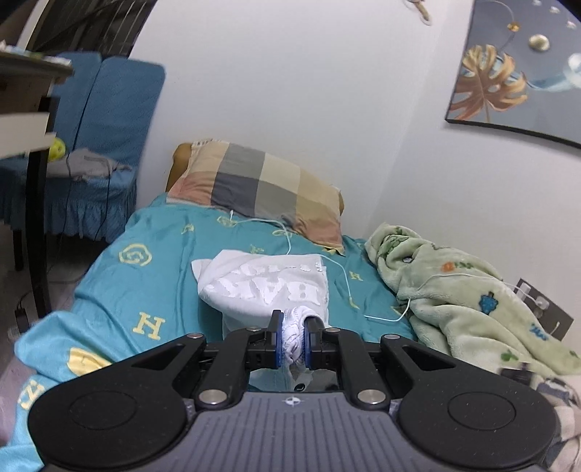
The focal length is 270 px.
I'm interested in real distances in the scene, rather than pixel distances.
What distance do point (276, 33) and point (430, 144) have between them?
972 millimetres

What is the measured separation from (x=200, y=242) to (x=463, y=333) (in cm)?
63.6

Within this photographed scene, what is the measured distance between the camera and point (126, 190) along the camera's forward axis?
0.817 meters

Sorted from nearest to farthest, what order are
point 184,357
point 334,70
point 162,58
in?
1. point 184,357
2. point 162,58
3. point 334,70

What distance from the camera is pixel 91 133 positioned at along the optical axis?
2.950 ft

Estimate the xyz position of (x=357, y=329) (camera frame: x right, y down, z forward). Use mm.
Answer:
(144, 167, 574)

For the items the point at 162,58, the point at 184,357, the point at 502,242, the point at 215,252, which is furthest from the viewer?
the point at 162,58

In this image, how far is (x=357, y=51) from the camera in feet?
3.693

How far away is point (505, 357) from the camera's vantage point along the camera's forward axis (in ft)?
1.149

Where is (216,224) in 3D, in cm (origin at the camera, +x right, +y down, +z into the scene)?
(-23.8, -9.1, 81.2)

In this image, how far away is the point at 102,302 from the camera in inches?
13.21

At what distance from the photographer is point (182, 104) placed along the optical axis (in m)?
1.064

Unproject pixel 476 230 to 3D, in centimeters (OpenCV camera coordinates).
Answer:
(72.9, -9.5, 89.5)

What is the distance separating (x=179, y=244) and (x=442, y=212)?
107.0 cm

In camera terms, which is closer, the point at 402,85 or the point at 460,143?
the point at 460,143

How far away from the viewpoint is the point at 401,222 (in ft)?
4.387

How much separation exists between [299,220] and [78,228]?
876 mm

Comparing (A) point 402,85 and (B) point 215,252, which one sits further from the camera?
(A) point 402,85

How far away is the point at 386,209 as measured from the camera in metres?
1.465

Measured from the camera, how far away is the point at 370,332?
1.911 feet

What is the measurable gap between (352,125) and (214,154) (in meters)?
0.746

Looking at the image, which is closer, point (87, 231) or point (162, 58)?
point (87, 231)

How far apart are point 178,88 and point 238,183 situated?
24.17 inches
